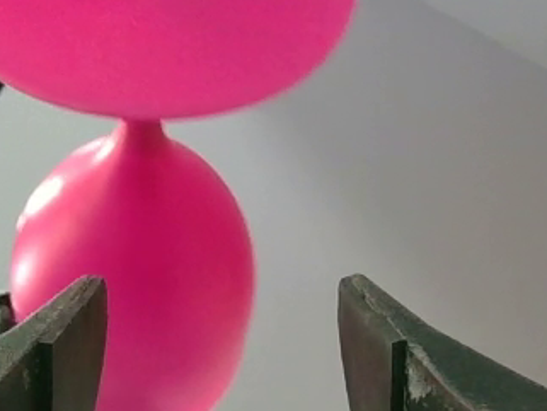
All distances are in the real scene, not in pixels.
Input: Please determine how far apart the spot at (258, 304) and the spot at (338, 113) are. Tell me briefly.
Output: Looks like 26.1 cm.
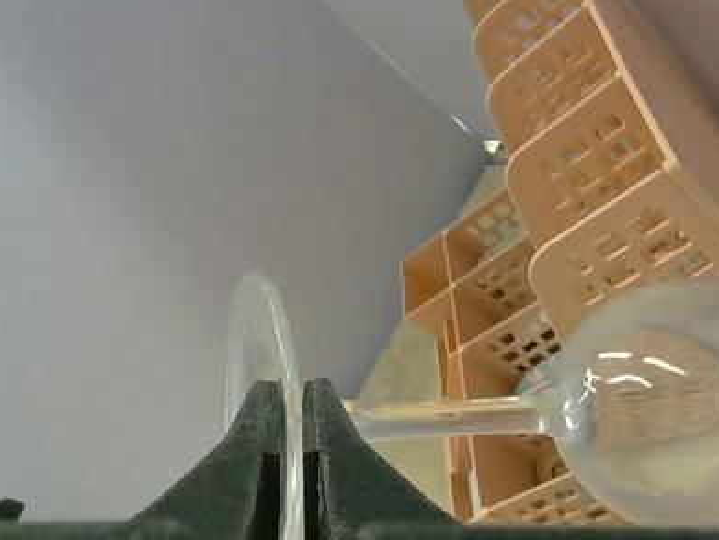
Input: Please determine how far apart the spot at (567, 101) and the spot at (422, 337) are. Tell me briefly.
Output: Looks like 41.9 cm.
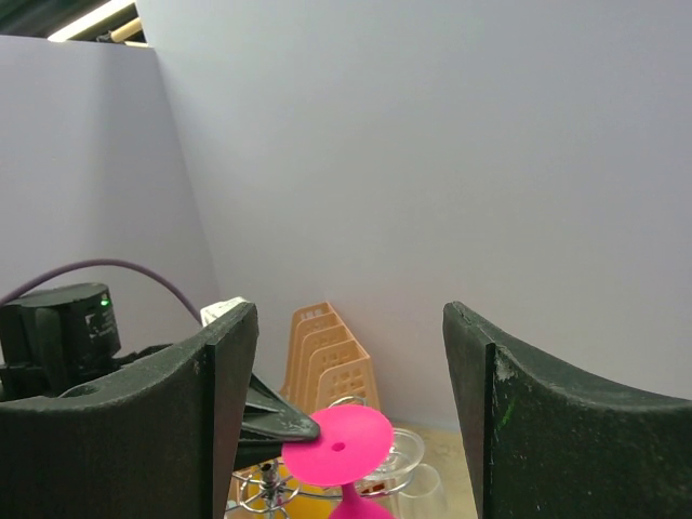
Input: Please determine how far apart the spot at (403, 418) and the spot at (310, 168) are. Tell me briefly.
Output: Looks like 59.2 cm.
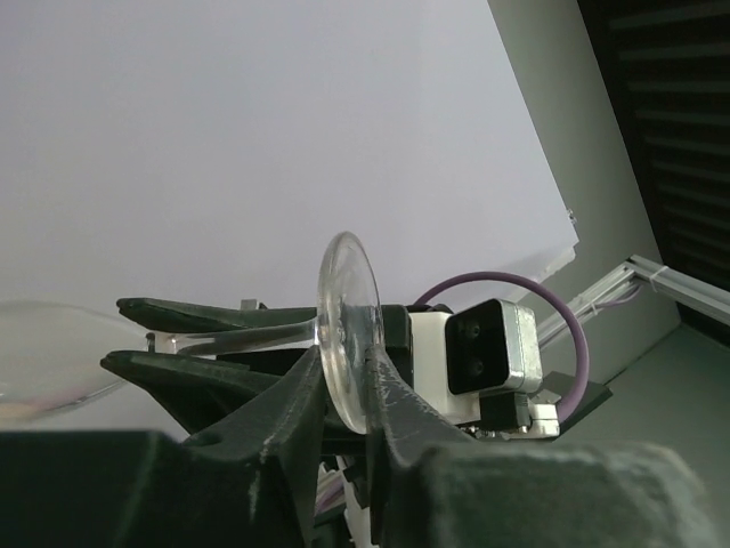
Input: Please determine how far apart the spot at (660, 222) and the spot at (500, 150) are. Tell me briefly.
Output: Looks like 210.5 cm.
